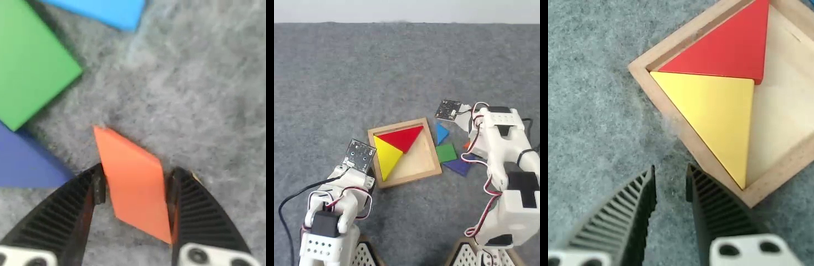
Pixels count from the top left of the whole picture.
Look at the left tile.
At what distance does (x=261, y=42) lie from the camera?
10.1cm

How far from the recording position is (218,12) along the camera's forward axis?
9.4 cm

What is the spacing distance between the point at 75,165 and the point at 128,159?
0.082ft

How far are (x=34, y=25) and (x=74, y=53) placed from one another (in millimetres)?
17

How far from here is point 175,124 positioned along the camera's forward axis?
112 millimetres

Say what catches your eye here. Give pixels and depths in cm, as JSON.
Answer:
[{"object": "green square", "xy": [5, 61], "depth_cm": 8.4}, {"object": "orange parallelogram", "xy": [136, 186], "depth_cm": 11.8}]

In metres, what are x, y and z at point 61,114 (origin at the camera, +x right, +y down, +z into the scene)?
(-0.030, -0.008, 0.104)

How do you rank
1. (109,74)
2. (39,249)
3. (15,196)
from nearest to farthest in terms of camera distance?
(39,249), (109,74), (15,196)

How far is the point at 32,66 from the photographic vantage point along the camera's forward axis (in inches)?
3.40

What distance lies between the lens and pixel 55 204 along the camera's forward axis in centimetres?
9.2

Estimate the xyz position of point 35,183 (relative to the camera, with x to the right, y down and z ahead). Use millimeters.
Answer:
(-42, 22, 106)

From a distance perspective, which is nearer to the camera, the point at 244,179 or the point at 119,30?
the point at 119,30

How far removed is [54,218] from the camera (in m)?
0.09

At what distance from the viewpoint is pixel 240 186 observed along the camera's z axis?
13.2 cm

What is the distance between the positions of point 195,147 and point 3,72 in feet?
0.28

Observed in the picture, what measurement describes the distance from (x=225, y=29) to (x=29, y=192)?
110mm

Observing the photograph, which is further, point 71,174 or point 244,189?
point 244,189

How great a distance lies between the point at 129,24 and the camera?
0.08 meters
